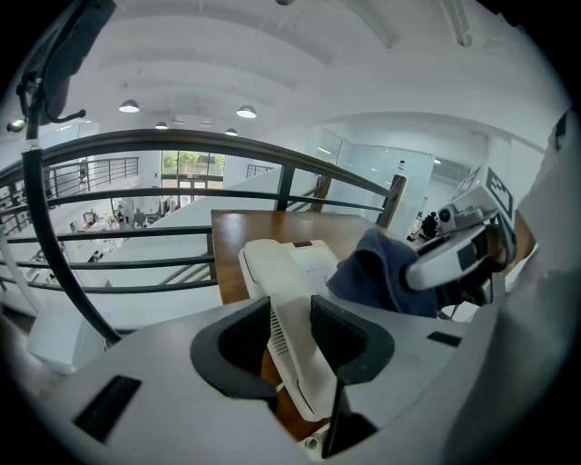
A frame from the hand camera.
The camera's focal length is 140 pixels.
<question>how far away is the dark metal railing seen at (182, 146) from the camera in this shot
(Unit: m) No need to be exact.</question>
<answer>about 0.36 meters</answer>
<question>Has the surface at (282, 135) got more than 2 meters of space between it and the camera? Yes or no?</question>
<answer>yes</answer>
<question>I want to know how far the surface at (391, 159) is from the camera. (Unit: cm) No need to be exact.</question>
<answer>about 328 centimeters</answer>
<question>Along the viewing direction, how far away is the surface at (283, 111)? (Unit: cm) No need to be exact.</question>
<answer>about 386 centimeters</answer>
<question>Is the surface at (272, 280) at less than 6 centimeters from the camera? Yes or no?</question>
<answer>no</answer>
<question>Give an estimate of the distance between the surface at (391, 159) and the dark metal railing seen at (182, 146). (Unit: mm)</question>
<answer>about 4864 millimeters</answer>
